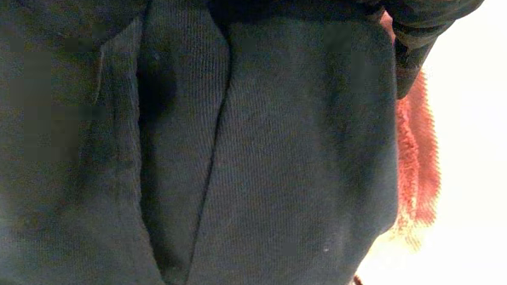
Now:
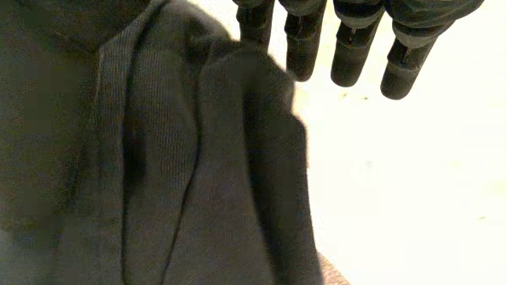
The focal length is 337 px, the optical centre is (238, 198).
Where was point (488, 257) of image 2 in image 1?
out of view
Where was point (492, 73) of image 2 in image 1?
out of view
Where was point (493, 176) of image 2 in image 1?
out of view
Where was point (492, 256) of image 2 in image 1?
out of view
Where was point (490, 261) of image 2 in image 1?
out of view
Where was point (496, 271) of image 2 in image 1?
out of view
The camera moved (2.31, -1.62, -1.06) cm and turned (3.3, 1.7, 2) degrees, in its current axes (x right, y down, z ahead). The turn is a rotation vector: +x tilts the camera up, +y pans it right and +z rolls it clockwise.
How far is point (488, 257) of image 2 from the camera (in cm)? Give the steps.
In image 1: out of view, so can't triangulate
Depth by eye ≈ 57.1 cm
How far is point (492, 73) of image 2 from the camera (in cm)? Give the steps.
In image 1: out of view, so can't triangulate
Depth by eye ≈ 51.6 cm
